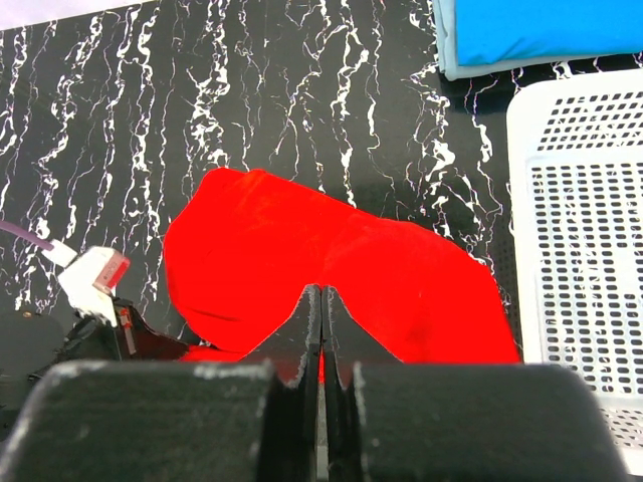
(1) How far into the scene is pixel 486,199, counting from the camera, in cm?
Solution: Somewhere near 47.7 centimeters.
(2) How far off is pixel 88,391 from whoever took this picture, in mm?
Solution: It's 33 millimeters away.
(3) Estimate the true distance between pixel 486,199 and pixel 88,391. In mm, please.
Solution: Estimated: 499 millimeters.
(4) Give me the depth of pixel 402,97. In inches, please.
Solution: Pixel 402,97 sits about 21.1 inches away.
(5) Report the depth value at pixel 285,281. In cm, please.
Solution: Roughly 47.6 centimeters.
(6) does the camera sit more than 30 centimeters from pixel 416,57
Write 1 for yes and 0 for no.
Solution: 1
